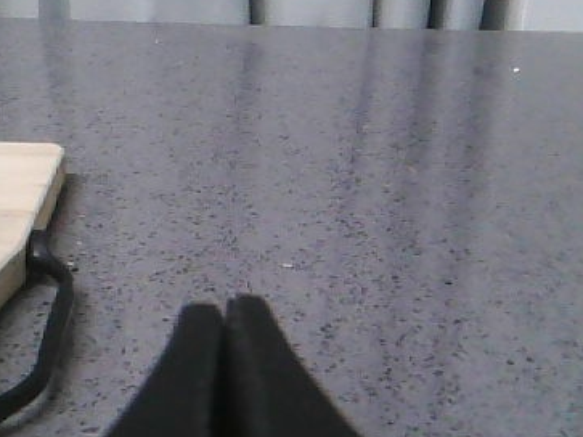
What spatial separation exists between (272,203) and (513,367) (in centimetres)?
13.9

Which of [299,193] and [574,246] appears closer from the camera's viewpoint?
[574,246]

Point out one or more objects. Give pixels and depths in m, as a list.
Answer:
- black handle [55, 333]: 0.251 m

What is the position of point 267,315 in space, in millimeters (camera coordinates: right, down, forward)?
(-3, 13, 112)

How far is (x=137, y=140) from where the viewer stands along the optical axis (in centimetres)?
43.3

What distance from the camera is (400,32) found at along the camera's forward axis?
683mm

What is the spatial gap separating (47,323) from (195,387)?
17.6cm

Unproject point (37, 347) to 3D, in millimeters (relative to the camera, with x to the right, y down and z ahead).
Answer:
(-85, 43, 265)

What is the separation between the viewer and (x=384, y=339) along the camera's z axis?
0.934ft

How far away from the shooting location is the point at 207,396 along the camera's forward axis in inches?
3.47

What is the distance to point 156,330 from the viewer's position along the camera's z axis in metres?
0.278

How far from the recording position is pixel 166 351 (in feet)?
0.324

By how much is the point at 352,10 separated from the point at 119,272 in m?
0.450

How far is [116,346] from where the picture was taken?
0.880 ft

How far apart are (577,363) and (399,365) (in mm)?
61

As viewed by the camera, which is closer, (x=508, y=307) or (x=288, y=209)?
(x=508, y=307)

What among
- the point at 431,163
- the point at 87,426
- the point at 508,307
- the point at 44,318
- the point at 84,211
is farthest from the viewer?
the point at 431,163

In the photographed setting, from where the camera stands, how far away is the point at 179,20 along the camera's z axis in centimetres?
67.8
